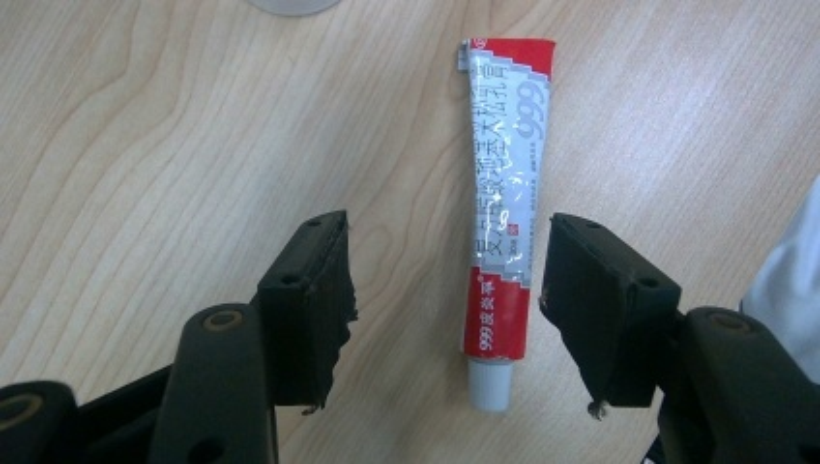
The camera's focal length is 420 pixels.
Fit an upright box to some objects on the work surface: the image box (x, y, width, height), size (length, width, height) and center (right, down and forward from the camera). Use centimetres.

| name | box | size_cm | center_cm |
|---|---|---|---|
| red and white tube | [458, 39, 97, 373] | [12.5, 3.0, 2.1] | [3.4, -0.5, 14.4] |

